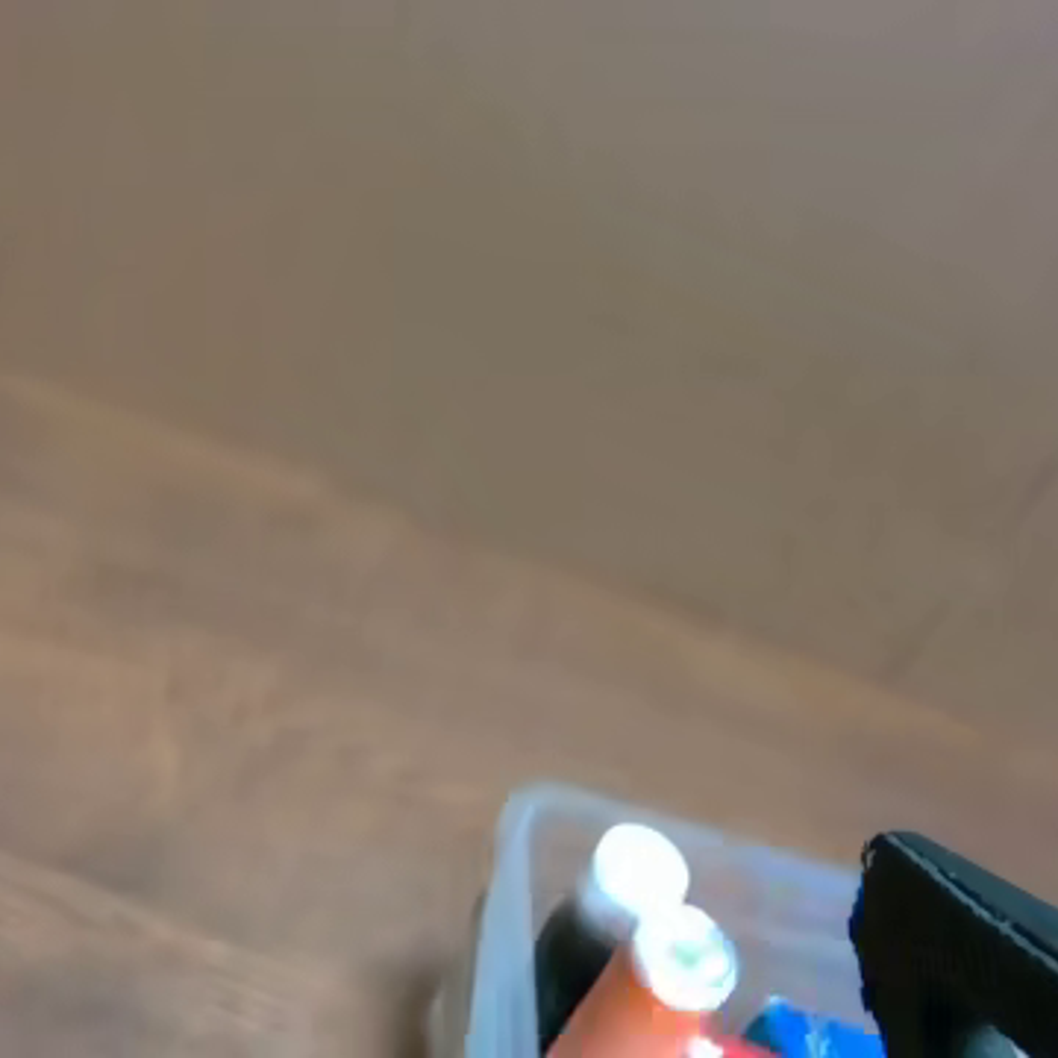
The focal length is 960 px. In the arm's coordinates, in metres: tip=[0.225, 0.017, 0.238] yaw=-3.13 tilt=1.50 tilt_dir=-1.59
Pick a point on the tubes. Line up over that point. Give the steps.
Tubes: at (668, 956)
Spot straight below the gripper: below the image
Gap right in the image ≈ 0.112 m
Gap up in the image ≈ 0.088 m
Image right, in the arm's axes = (cos(yaw), sin(yaw)) = (cos(-3.13), sin(-3.13)) = (-1.000, -0.012)
Image up, in the arm's axes = (-sin(yaw), cos(yaw)) = (0.012, -1.000)
Move = gap right × image right + gap up × image up = 0.112 × (-1.000, -0.012) + 0.088 × (0.012, -1.000) = (-0.111, -0.089) m
Goal = tip + move = (0.225, 0.017) + (-0.111, -0.089) = (0.114, -0.072) m
Length of the move = √((-0.111)² + (-0.089)²) = 0.142 m
Lined up before the move (within 0.02 m)? 0.142 ≥ 0.02, so no
